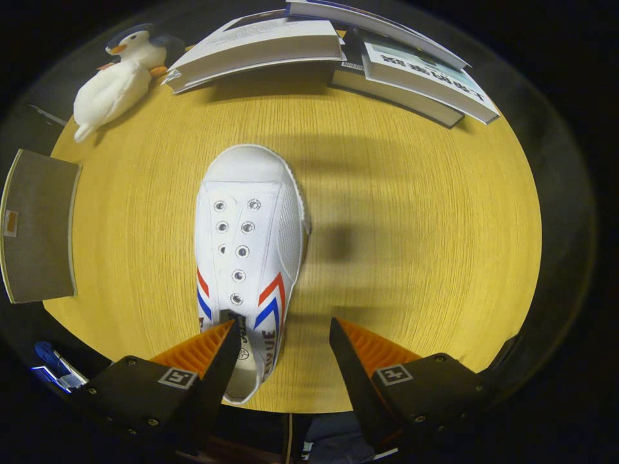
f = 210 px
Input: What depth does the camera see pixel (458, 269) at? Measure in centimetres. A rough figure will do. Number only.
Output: 19
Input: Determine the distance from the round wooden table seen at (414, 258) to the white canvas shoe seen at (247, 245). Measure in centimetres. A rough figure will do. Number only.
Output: 16
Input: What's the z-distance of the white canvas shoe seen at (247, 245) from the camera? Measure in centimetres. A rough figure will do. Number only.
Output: 14
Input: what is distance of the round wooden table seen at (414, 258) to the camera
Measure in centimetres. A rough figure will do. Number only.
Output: 19
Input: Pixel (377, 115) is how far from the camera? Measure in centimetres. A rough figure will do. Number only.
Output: 20
